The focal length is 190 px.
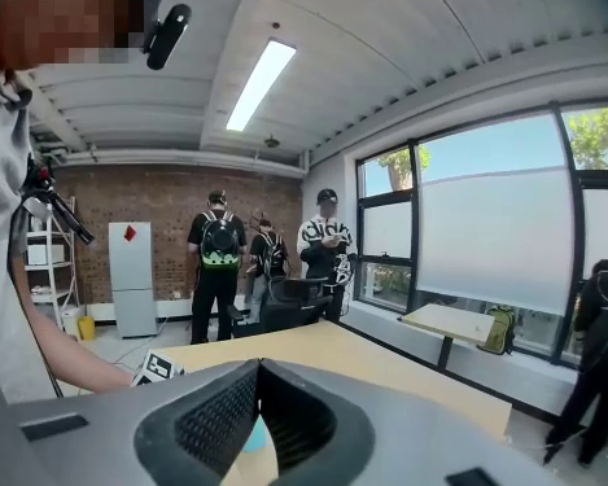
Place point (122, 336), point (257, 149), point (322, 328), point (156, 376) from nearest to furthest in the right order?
point (156, 376), point (322, 328), point (122, 336), point (257, 149)

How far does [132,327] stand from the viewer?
5.939 ft

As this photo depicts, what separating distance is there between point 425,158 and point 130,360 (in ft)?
13.812

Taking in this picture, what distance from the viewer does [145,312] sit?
6.331 ft

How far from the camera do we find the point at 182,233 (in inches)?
107.03

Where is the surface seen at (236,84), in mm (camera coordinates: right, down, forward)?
(-614, -1680, 1692)

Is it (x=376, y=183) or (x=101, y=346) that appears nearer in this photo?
(x=101, y=346)

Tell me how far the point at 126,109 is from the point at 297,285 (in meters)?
2.816

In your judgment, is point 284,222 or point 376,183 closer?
point 376,183

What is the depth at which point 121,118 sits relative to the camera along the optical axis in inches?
63.67

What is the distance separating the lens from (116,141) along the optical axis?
78.41 inches

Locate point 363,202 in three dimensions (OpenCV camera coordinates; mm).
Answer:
(915, -613, 3023)

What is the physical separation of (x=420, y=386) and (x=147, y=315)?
2.871 metres

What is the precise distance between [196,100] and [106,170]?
72.76 inches

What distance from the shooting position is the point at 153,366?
0.252m

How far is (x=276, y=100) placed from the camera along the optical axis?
6.771ft

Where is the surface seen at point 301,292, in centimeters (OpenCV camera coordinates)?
(-1.0, 28.0, 110.2)

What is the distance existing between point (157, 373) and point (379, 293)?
2.966m

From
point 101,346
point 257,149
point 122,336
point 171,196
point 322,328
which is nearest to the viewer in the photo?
point 322,328

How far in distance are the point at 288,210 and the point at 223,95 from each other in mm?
2307

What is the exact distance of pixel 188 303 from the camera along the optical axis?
9.006 feet

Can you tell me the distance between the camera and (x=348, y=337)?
38.75 inches

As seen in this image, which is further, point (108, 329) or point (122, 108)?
point (108, 329)
